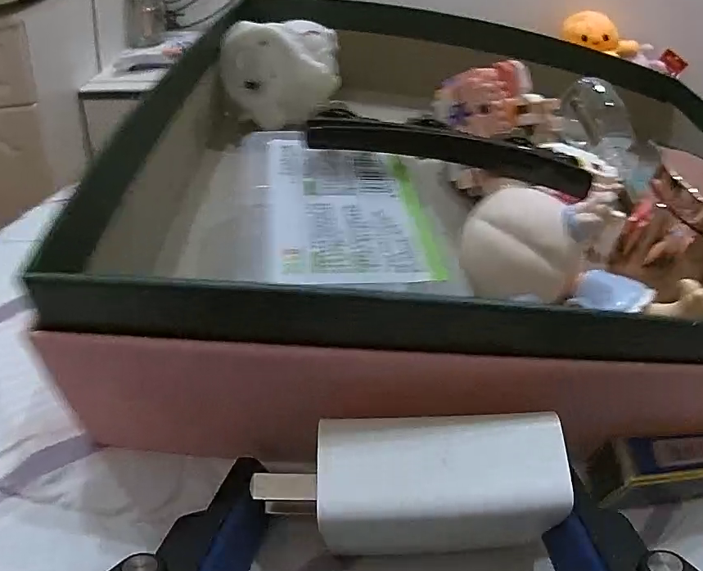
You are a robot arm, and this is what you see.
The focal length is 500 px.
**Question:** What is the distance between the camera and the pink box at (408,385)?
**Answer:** Somewhere near 9.5 cm.

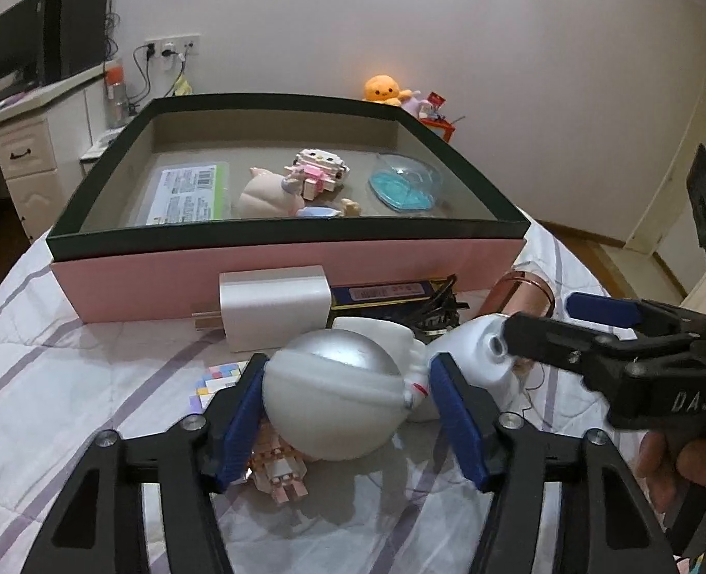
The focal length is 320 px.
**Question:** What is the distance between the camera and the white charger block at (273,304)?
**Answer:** Somewhere near 13.2 cm.

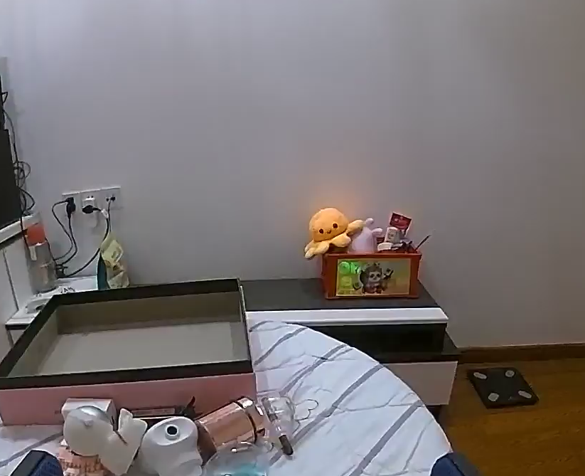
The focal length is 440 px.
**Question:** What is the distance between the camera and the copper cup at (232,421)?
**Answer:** Somewhere near 34.1 cm.

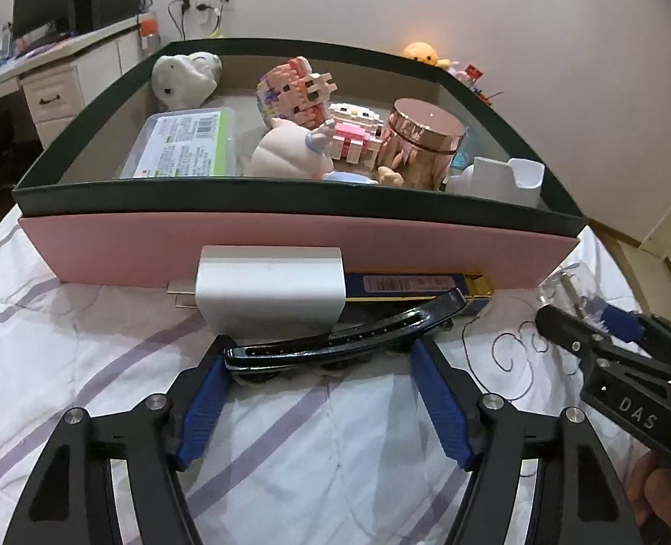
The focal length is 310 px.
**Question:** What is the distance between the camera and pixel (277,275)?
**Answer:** Somewhere near 9.7 cm.

